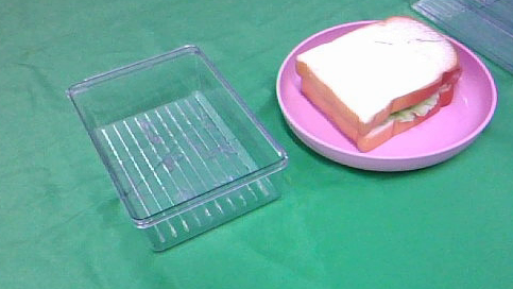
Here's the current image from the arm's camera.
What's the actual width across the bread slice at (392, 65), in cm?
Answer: The span of the bread slice at (392, 65) from edge to edge is 14 centimetres.
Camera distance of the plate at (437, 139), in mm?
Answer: The z-distance from the camera to the plate at (437, 139) is 497 millimetres.
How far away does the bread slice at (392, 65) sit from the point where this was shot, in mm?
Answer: From the viewpoint of this photo, the bread slice at (392, 65) is 499 millimetres away.
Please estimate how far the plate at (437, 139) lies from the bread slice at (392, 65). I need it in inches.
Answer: The distance from the plate at (437, 139) to the bread slice at (392, 65) is 3 inches.
